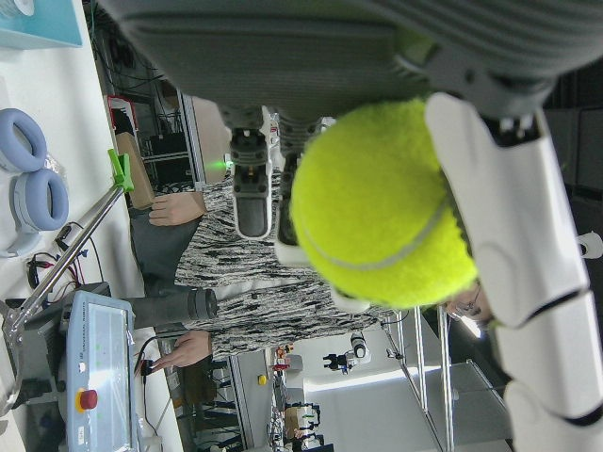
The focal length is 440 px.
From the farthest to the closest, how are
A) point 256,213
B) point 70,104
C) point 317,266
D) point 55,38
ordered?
point 70,104 → point 55,38 → point 256,213 → point 317,266

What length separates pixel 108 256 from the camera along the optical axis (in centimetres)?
115.4

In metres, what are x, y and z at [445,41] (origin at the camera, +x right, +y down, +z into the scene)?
(0.021, -0.027, 0.064)

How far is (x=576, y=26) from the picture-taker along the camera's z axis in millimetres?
59

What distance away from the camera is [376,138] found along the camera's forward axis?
4.10 inches

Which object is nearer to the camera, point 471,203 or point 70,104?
point 471,203

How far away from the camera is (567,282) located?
0.08m

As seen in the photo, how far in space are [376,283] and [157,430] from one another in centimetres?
137.7

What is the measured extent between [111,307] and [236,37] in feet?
2.93

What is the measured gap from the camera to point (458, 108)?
7.6cm

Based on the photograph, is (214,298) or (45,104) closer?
(45,104)

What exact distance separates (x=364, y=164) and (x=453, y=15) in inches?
1.87

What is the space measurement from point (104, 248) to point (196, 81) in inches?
45.43

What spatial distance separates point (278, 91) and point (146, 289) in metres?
1.39

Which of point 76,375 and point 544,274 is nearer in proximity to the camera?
point 544,274

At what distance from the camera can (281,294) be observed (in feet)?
3.95

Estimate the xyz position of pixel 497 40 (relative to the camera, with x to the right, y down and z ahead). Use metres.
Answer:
(0.027, -0.025, 0.060)

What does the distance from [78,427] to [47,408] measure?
0.283 ft

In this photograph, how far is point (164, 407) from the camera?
135.4cm

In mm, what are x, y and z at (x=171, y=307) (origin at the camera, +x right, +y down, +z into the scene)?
(-338, 215, 1123)

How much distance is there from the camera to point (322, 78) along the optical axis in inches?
3.60

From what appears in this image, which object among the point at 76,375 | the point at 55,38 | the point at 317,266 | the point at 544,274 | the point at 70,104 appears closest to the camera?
the point at 544,274

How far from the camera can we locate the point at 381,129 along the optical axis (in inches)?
4.09
